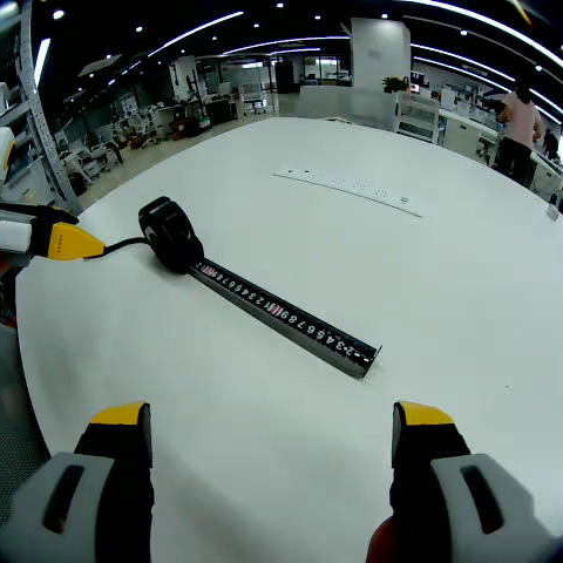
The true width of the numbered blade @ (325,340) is 2.8 cm.
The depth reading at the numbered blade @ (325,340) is 20.7 cm.
